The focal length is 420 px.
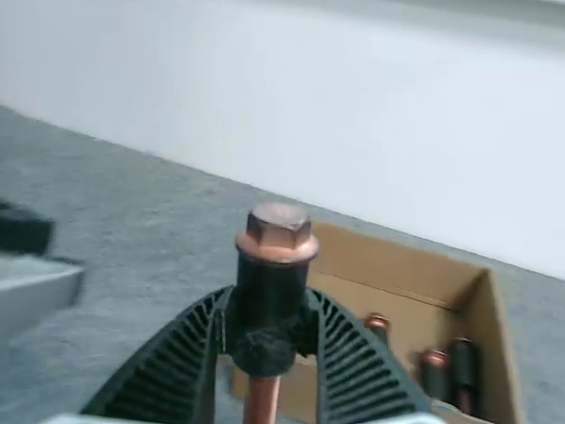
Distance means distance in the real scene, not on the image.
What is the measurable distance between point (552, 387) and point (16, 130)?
2.204 ft

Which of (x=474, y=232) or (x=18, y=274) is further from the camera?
(x=474, y=232)

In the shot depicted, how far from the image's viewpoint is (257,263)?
10.0cm

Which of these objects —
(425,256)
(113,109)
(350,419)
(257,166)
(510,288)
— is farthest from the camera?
(113,109)

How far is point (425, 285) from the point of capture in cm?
35.7

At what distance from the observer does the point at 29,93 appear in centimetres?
63.5

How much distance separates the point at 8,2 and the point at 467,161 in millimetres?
625

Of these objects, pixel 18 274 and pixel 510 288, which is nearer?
pixel 18 274

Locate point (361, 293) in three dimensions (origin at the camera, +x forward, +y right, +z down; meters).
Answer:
(0.364, 0.068, 0.070)

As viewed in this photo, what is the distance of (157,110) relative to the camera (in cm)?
55.7

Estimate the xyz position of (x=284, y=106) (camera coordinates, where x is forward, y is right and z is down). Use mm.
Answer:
(484, 2, -120)

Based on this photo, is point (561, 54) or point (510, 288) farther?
point (510, 288)

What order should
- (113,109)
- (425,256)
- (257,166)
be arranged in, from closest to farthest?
(425,256), (257,166), (113,109)

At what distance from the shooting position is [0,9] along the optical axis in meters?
0.59

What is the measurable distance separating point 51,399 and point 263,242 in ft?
0.70

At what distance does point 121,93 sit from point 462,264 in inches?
18.44

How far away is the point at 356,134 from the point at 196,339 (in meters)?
0.40

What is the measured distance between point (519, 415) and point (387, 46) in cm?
33.6

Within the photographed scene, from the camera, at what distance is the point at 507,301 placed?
15.15 inches

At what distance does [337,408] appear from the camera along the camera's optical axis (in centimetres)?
7.9

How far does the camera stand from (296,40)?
0.45m

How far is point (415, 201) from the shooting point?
0.47 m

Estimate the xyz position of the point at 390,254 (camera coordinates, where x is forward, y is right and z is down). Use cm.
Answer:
(35.6, 9.1, 3.6)
